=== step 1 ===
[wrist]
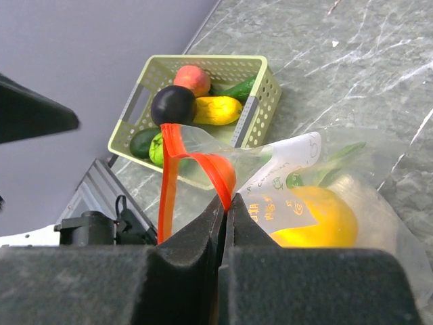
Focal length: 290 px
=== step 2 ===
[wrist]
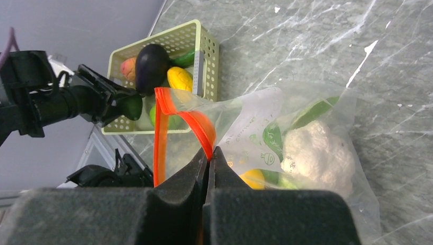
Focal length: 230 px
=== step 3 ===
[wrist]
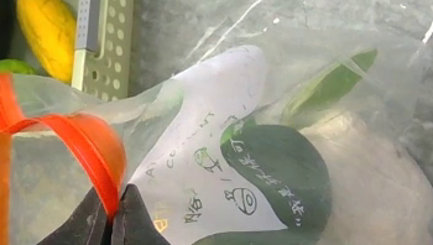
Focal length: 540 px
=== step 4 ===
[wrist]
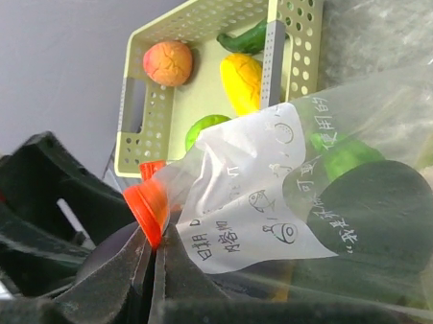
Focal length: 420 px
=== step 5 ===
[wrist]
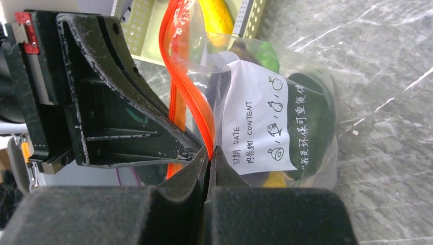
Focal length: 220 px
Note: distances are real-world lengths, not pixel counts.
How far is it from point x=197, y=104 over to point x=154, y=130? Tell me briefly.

Approximately 4.5 cm.

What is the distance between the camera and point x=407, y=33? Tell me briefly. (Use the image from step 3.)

38.4 cm or so.

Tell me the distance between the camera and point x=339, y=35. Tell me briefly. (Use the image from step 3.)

Depth: 40.0 cm.

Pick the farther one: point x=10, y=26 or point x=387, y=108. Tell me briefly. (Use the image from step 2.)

Point x=10, y=26.

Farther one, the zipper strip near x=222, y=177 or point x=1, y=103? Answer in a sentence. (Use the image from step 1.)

Point x=1, y=103 is the farther one.

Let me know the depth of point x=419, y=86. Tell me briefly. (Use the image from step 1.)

35.8 cm.

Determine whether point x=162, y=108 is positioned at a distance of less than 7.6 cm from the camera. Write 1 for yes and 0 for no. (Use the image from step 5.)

0

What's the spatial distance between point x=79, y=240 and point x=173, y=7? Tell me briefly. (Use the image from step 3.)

approx 39.0 cm

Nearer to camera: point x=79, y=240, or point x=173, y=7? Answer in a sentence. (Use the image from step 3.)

Pretty sure it's point x=79, y=240.

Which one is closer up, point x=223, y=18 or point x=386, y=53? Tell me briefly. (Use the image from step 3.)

point x=386, y=53

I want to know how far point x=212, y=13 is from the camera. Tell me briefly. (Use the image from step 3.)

Close to 45.0 cm.

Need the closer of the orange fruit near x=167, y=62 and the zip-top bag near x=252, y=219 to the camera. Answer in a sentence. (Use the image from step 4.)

I'd say the zip-top bag.

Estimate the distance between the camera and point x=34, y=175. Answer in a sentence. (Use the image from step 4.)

It's about 28.6 cm away.

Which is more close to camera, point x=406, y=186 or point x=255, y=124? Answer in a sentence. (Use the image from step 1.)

That would be point x=406, y=186.

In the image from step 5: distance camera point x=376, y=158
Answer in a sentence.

I'd estimate 28.7 cm.

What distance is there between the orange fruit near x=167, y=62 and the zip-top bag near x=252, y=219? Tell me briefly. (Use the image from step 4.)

Roughly 44.3 cm in a straight line.

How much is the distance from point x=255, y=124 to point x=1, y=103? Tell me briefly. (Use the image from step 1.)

Estimated: 30.8 cm.

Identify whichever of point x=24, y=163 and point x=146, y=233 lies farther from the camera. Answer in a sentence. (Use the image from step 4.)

That would be point x=24, y=163.

